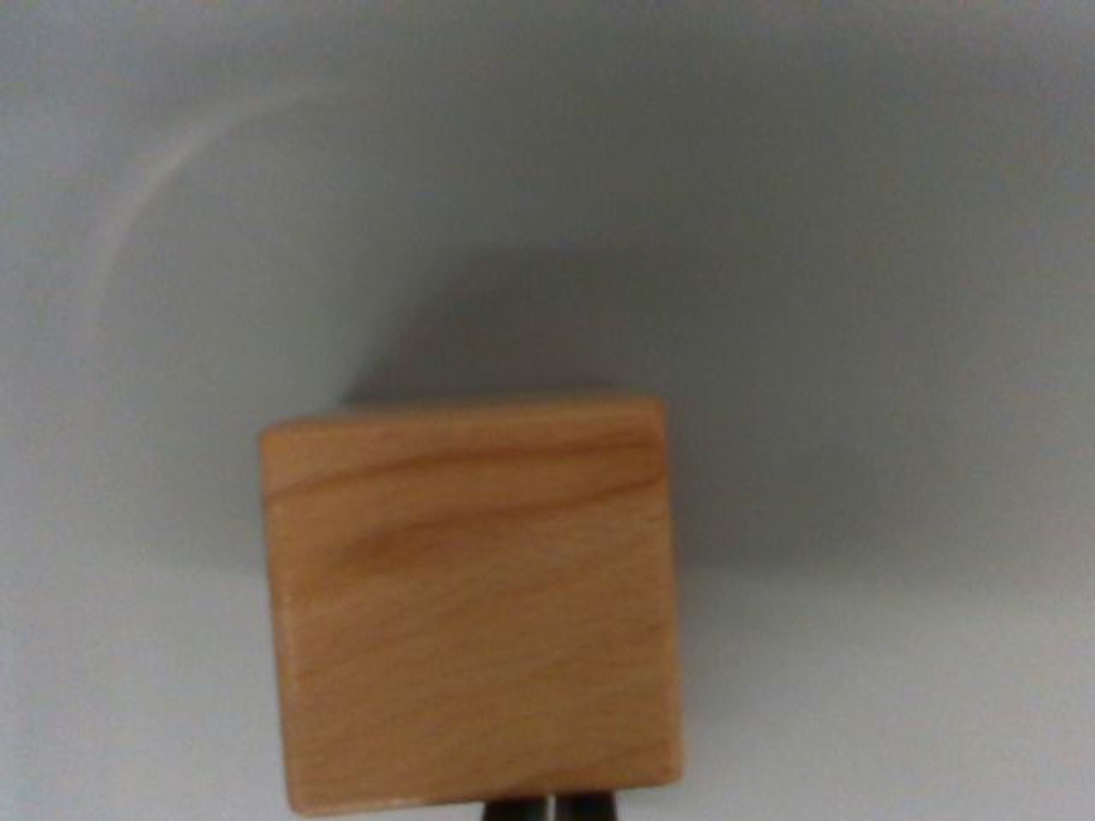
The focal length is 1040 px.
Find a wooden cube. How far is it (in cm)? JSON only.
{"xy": [473, 563], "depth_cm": 11.2}
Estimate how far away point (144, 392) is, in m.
0.153
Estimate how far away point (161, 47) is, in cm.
14.8
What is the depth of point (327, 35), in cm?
14.9
